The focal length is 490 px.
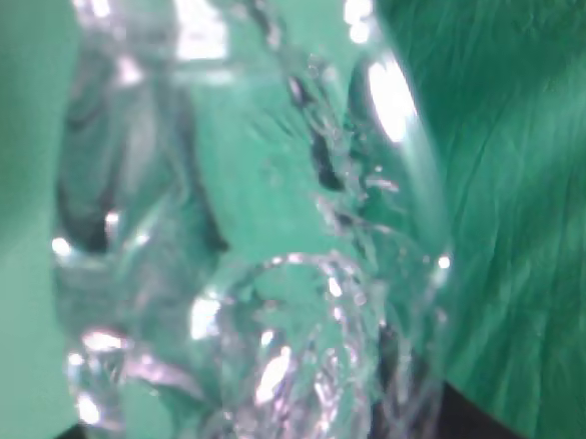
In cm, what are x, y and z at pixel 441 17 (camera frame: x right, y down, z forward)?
(13.2, -18.1, 43.7)

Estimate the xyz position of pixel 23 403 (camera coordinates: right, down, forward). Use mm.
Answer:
(-102, 70, 189)

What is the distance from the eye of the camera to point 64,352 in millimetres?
202

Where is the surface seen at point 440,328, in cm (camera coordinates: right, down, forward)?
(11.4, 8.4, 38.6)

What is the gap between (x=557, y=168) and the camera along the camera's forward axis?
1.229 feet

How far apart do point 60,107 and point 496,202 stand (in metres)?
0.32

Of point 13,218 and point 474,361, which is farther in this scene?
point 474,361

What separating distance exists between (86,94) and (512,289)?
12.51 inches

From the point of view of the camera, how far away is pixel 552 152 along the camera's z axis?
0.38 meters

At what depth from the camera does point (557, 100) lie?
38.2cm

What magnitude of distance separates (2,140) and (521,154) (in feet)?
1.15

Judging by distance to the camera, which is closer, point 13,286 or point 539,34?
point 13,286

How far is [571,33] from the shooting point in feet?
1.27

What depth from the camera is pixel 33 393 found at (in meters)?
0.19

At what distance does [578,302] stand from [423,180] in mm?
140

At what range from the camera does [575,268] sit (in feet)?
1.18

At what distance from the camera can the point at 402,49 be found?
0.44 meters

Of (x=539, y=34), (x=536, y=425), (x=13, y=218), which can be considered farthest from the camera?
(x=539, y=34)

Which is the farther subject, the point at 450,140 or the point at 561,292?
the point at 450,140

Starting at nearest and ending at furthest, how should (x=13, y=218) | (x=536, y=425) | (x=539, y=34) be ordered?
(x=13, y=218), (x=536, y=425), (x=539, y=34)

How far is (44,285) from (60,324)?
0.02 m

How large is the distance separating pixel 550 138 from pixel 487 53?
90 millimetres

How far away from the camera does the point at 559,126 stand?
14.91 inches
